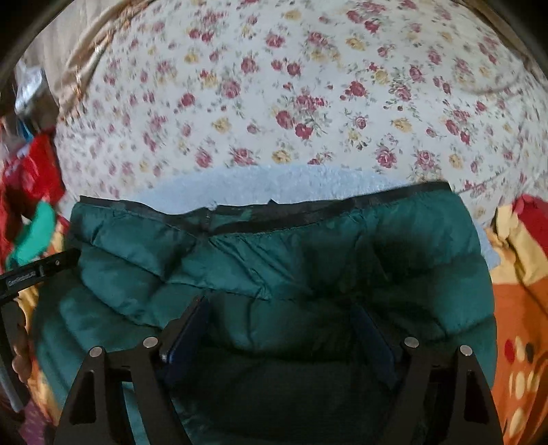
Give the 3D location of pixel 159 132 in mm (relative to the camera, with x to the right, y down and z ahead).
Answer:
(-201, -191, 290)

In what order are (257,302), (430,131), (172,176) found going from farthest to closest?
1. (172,176)
2. (430,131)
3. (257,302)

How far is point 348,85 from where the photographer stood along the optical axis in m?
0.218

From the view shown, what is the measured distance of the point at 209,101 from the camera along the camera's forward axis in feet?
0.840

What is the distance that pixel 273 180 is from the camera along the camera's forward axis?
24.7 cm

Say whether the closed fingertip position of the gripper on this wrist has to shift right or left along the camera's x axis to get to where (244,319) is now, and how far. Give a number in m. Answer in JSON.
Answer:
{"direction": "left", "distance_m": 0.021}

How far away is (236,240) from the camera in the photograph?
0.147 meters

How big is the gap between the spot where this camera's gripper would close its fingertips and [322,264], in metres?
0.038

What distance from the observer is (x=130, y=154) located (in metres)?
0.321

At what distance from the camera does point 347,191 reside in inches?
9.36

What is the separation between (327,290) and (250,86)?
0.283 m

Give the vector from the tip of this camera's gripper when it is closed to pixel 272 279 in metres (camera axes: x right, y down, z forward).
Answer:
(-0.003, -0.012, 0.007)

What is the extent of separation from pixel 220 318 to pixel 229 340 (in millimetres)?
16

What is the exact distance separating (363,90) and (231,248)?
27.4 centimetres

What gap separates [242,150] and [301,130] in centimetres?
8.6

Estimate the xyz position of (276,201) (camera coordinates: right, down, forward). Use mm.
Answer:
(1, -50, 247)

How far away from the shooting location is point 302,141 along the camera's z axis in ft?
0.834

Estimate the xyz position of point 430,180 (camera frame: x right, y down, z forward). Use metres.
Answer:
(0.215, -0.087, 0.227)

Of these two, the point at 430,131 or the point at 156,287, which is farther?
the point at 430,131

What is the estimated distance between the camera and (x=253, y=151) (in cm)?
27.1

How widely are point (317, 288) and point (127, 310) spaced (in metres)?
0.135

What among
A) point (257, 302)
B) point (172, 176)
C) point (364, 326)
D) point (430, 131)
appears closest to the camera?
point (364, 326)

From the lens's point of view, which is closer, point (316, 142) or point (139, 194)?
point (316, 142)

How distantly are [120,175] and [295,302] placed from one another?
0.434 m

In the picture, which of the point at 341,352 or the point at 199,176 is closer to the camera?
the point at 341,352

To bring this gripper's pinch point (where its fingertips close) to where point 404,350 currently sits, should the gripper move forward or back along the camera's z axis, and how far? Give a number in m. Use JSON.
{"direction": "back", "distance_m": 0.066}

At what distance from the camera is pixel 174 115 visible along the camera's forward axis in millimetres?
273
